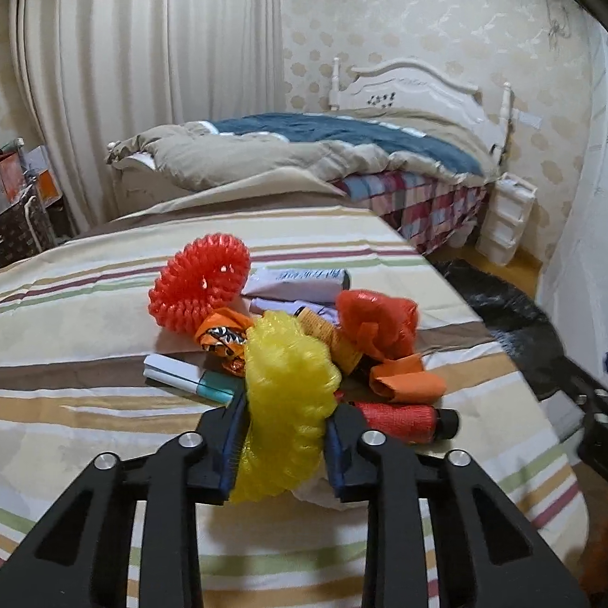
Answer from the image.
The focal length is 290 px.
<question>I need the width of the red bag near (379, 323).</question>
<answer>4 centimetres</answer>
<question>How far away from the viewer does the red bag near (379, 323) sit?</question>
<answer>16 centimetres</answer>
